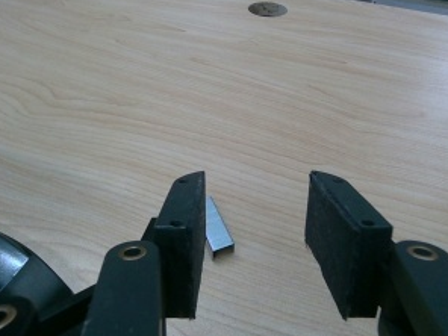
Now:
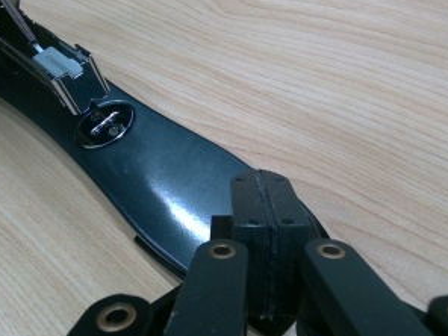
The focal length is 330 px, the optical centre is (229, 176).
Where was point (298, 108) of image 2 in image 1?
[71, 186]
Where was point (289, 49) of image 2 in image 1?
[75, 140]
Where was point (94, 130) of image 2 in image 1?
out of view
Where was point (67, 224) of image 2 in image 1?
out of view
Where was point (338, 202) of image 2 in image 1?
[85, 255]
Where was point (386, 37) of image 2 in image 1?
[150, 125]
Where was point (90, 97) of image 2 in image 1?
out of view
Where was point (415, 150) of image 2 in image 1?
[150, 208]
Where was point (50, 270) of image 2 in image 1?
out of view
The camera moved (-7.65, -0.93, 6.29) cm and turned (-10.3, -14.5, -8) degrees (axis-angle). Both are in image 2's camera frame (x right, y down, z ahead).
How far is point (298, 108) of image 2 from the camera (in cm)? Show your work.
Same point in image 1: (71, 186)
Lens distortion: small
With the camera's turn undone = (71, 186) rotated by (10.3, 14.5, 8) degrees = (167, 113)
Disparity in x = 167 - 298 = -131 px
Pixels from centre = 167 - 229 = -62 px
Depth = (focal length × move right - pixels from centre × move ahead) / disparity = (330 × (-7.65) - (-62) × 6.29) / (-131) = (-2524.5 - (-389.98)) / (-131) = -2134.52 / (-131) = 16.3 cm
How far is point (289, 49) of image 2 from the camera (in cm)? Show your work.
Same point in image 1: (75, 140)
Lens distortion: small
With the camera's turn undone = (75, 140) rotated by (10.3, 14.5, 8) degrees = (174, 68)
Disparity in x = 174 - 289 = -115 px
Pixels from centre = 174 - 229 = -55 px
Depth = (focal length × move right - pixels from centre × move ahead) / disparity = (330 × (-7.65) - (-55) × 6.29) / (-115) = (-2524.5 - (-345.95)) / (-115) = -2178.55 / (-115) = 18.9 cm
